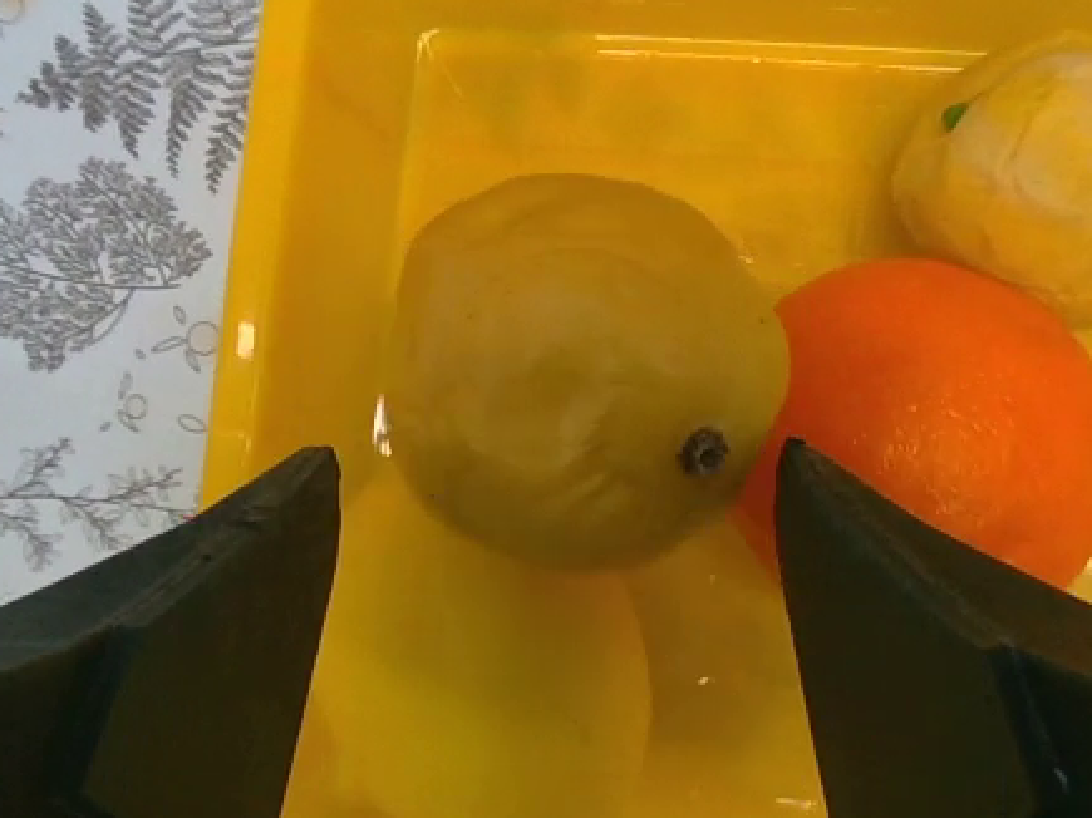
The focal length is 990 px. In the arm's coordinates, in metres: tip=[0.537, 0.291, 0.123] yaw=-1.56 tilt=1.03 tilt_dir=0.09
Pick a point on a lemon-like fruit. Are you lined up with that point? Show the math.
Lemon-like fruit: at (1058, 169)
Where the gripper would land if lowered straight down: (556, 471)
Gap right in the image ~ 0.089 m
Gap up in the image ~ 0.056 m
Image right, in the arm's axes = (cos(yaw), sin(yaw)) = (cos(-1.56), sin(-1.56)) = (0.011, -1.000)
Image up, in the arm's axes = (-sin(yaw), cos(yaw)) = (1.000, 0.011)
Move = gap right * image right + gap up * image up = 0.089 * (0.011, -1.000) + 0.056 * (1.000, 0.011) = (0.057, -0.088) m
Target = tip + move = (0.537, 0.291) + (0.057, -0.088) = (0.594, 0.203) m
Length of the move = sqrt(0.057**2 + (-0.088)**2) = 0.105 m
Lined up (within 0.02 m)? 0.105 >= 0.02, so no
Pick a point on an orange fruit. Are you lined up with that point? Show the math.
Orange fruit: at (935, 377)
Where the gripper would land if lowered straight down: (556, 471)
Gap right in the image ~ 0.063 m
Gap up in the image ~ 0.017 m
Image right, in the arm's axes = (cos(yaw), sin(yaw)) = (cos(-1.56), sin(-1.56)) = (0.011, -1.000)
Image up, in the arm's axes = (-sin(yaw), cos(yaw)) = (1.000, 0.011)
Move = gap right * image right + gap up * image up = 0.063 * (0.011, -1.000) + 0.017 * (1.000, 0.011) = (0.018, -0.063) m
Target = tip + move = (0.537, 0.291) + (0.018, -0.063) = (0.555, 0.228) m
Length of the move = sqrt(0.018**2 + (-0.063)**2) = 0.066 m
Lined up (within 0.02 m)? 0.066 >= 0.02, so no
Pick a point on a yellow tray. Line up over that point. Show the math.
Yellow tray: at (724, 31)
Where the gripper would land if lowered straight down: (556, 471)
Gap right in the image ~ 0.030 m
Gap up in the image ~ 0.112 m
Image right, in the arm's axes = (cos(yaw), sin(yaw)) = (cos(-1.56), sin(-1.56)) = (0.011, -1.000)
Image up, in the arm's axes = (-sin(yaw), cos(yaw)) = (1.000, 0.011)
Move = gap right * image right + gap up * image up = 0.030 * (0.011, -1.000) + 0.112 * (1.000, 0.011) = (0.112, -0.029) m
Target = tip + move = (0.537, 0.291) + (0.112, -0.029) = (0.649, 0.262) m
Length of the move = sqrt(0.112**2 + (-0.029)**2) = 0.116 m
Lined up before moving (within 0.02 m)? 0.116 >= 0.02, so no
